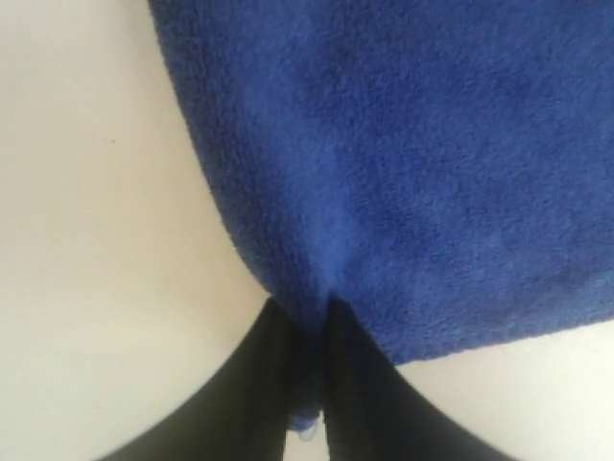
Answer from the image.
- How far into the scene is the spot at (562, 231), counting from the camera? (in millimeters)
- around 126 mm
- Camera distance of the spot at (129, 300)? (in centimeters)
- around 12.7 cm
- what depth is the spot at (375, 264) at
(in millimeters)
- around 120 mm
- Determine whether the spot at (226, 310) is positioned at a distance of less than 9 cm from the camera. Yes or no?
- no
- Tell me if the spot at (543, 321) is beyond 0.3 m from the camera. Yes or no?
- no
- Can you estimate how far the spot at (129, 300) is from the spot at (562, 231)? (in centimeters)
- around 11.6 cm
